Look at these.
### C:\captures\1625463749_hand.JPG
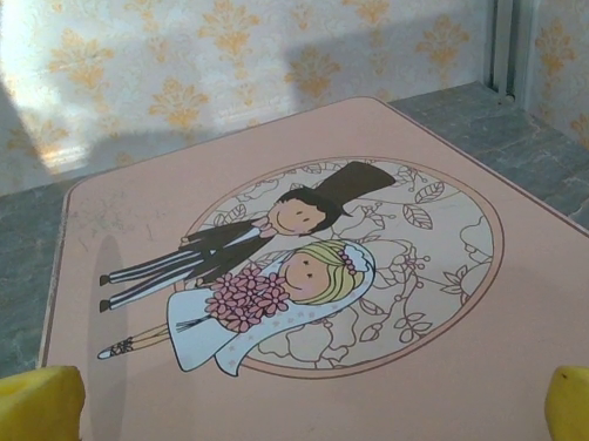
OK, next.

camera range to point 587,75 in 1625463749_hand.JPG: 0.394 m
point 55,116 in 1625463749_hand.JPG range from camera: 0.458 m
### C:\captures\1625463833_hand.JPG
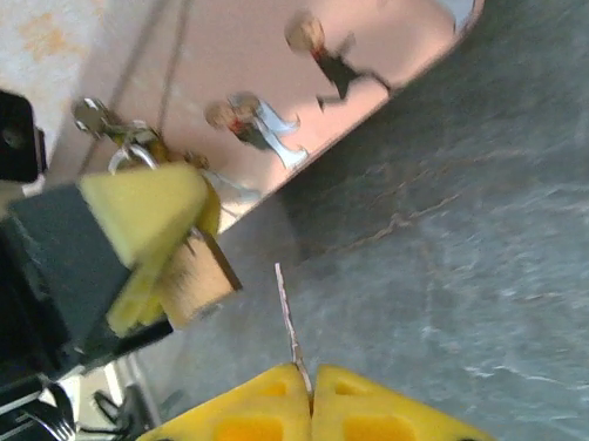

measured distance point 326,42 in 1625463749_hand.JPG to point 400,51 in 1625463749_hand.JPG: 0.081 m
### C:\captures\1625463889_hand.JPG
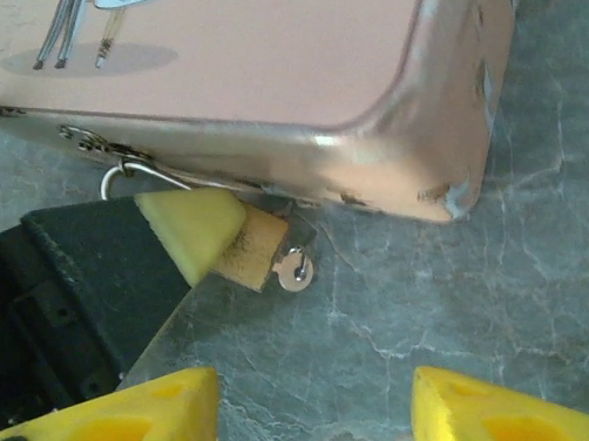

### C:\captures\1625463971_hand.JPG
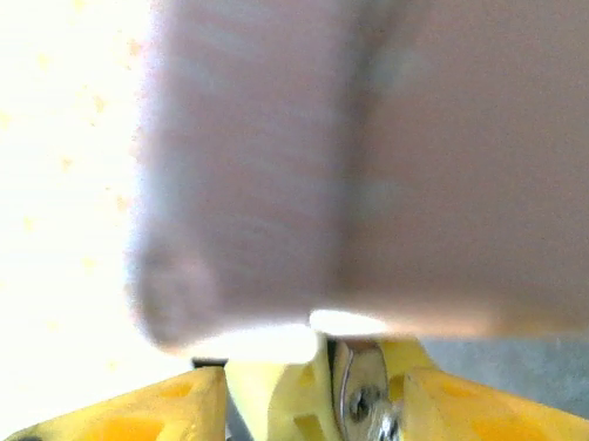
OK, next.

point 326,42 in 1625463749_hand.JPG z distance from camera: 0.463 m
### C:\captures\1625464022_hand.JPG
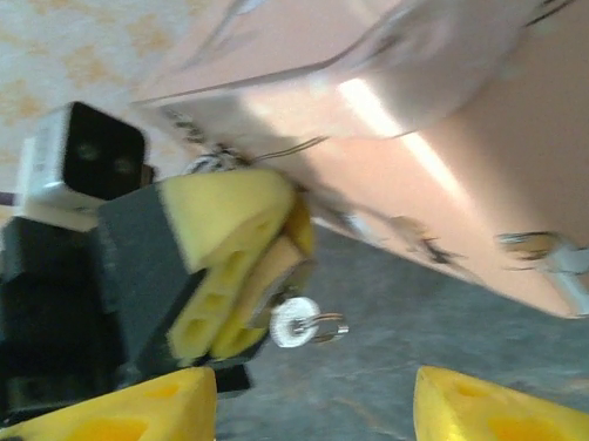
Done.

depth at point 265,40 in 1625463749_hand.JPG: 0.452 m
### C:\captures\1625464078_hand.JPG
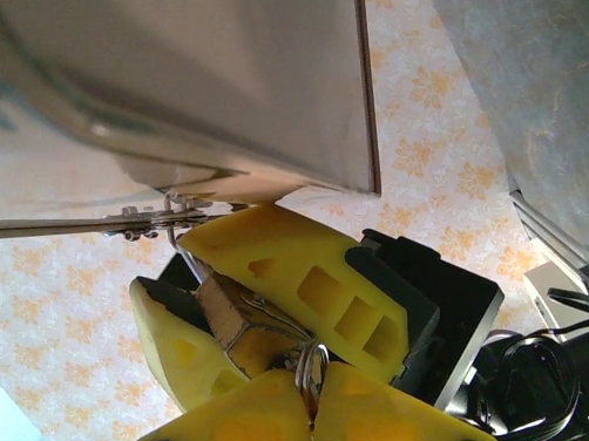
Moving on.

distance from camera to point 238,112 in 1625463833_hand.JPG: 0.158 m
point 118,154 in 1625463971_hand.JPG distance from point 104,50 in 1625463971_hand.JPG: 0.147 m
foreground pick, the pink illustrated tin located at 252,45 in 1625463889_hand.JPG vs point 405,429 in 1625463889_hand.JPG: The pink illustrated tin located at 252,45 in 1625463889_hand.JPG
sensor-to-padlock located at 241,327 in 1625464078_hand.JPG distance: 0.089 m
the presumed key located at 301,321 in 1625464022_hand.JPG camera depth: 0.138 m
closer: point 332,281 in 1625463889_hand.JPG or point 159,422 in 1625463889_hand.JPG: Point 159,422 in 1625463889_hand.JPG
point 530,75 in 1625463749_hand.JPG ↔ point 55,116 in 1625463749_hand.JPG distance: 0.486 m
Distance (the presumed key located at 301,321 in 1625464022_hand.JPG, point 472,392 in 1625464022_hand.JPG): 0.067 m
